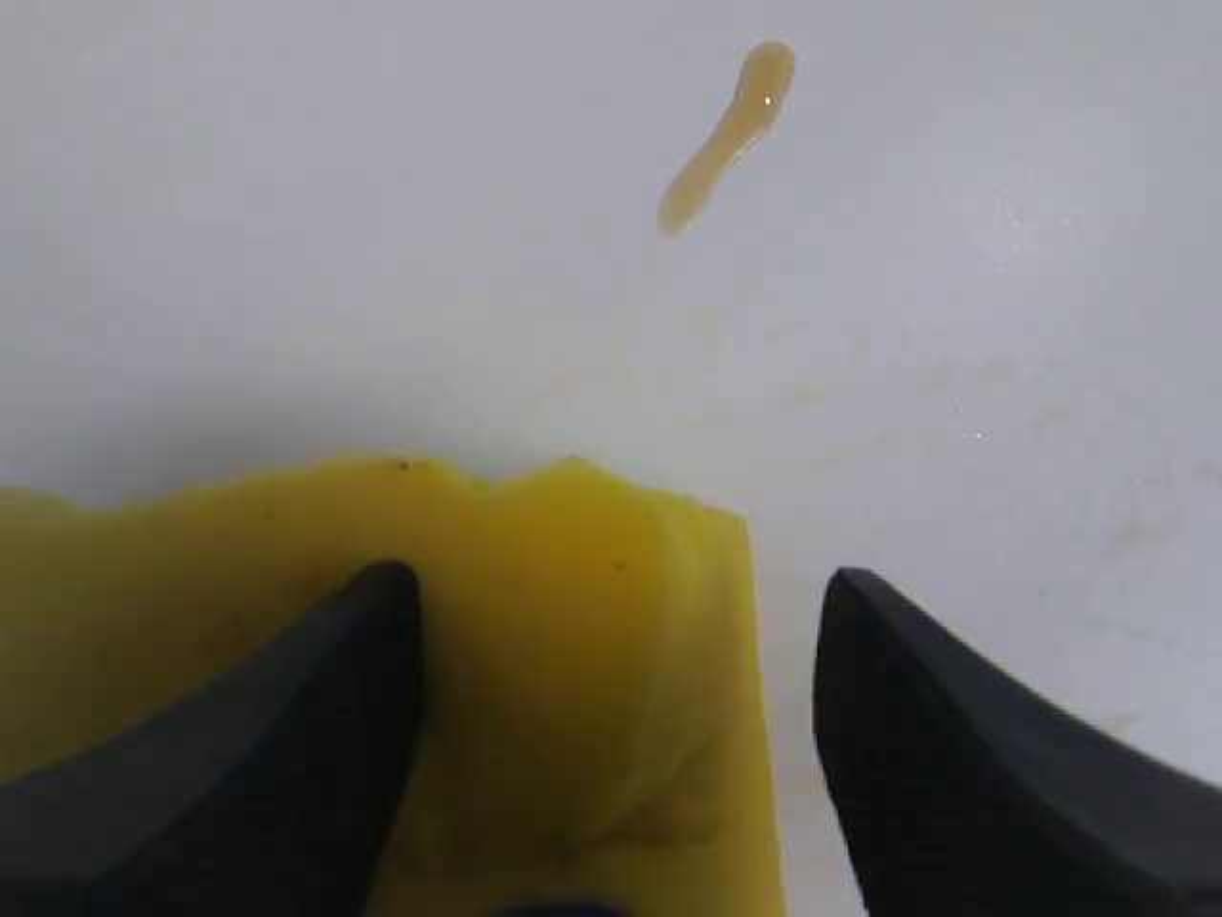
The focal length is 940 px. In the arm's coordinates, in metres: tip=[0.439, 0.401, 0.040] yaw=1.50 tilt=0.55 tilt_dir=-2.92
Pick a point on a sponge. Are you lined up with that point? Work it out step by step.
Sponge: pixel (554, 554)
Spot straight below the gripper: (621, 685)
Error right in the image ≈ -0.008 m
Error up in the image ≈ 0.016 m
Image right, in the arm's axes = (cos(yaw), sin(yaw)) = (cos(1.50), sin(1.50)) = (0.071, 0.997)
Image up, in the arm's axes = (-sin(yaw), cos(yaw)) = (-0.997, 0.071)
Move = error right × image right + error up × image up = -0.008 × (0.071, 0.997) + 0.016 × (-0.997, 0.071) = (-0.017, -0.007) m
Goal = tip + move = (0.439, 0.401) + (-0.017, -0.007) = (0.422, 0.394) m
Length of the move = √((-0.017)² + (-0.007)²) = 0.018 m
Lined up (within 0.02 m)? 0.018 < 0.02, so yes
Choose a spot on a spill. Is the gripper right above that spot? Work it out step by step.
Spill: pixel (726, 140)
Spot straight below the gripper: (621, 685)
Error right in the image ≈ 0.013 m
Error up in the image ≈ 0.100 m
Image right, in the arm's axes = (cos(yaw), sin(yaw)) = (cos(1.50), sin(1.50)) = (0.071, 0.997)
Image up, in the arm's axes = (-sin(yaw), cos(yaw)) = (-0.997, 0.071)
Move = error right × image right + error up × image up = 0.013 × (0.071, 0.997) + 0.100 × (-0.997, 0.071) = (-0.099, 0.020) m
Goal = tip + move = (0.439, 0.401) + (-0.099, 0.020) = (0.340, 0.421) m
Length of the move = √((-0.099)² + 0.020²) = 0.101 m
Lined up (within 0.02 m)? 0.101 ≥ 0.02, so no
